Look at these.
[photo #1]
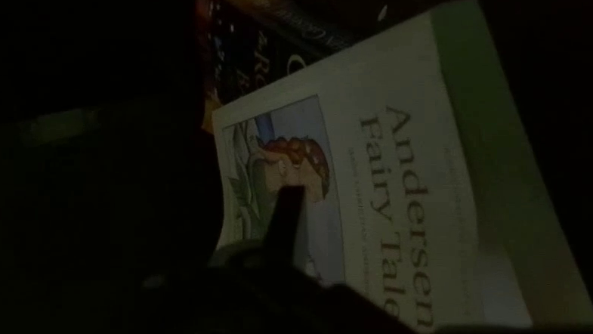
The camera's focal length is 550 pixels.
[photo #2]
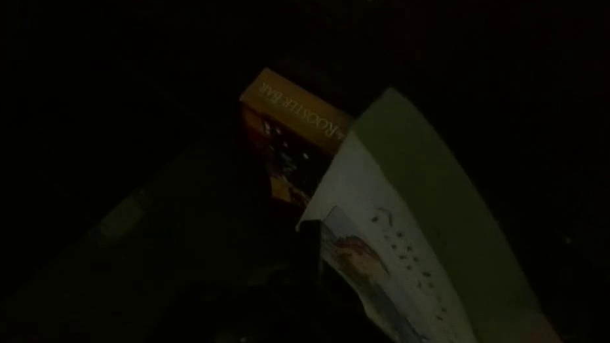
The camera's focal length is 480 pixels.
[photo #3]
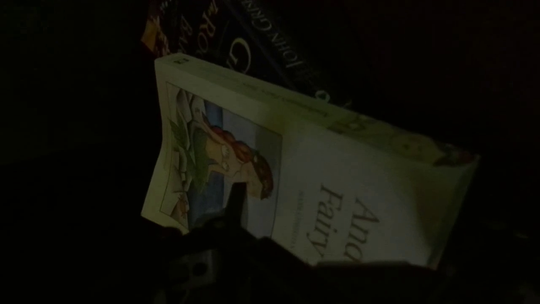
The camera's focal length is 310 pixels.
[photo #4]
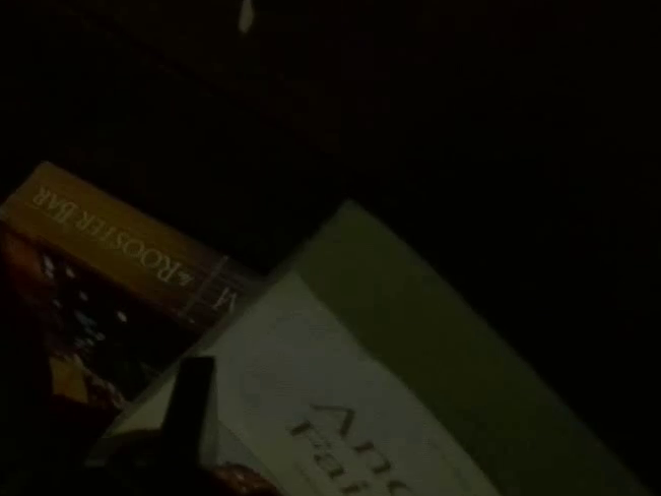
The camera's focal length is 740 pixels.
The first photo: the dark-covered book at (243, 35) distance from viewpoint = 31.6 centimeters
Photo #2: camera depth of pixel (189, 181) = 37.9 centimeters
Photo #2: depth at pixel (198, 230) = 37.6 centimeters
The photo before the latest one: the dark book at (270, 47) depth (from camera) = 17.5 centimeters
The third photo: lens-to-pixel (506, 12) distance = 11.5 centimeters
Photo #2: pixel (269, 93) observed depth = 28.7 centimeters
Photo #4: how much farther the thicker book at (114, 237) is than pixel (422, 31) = 7.7 centimeters
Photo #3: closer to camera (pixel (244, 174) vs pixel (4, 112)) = pixel (244, 174)
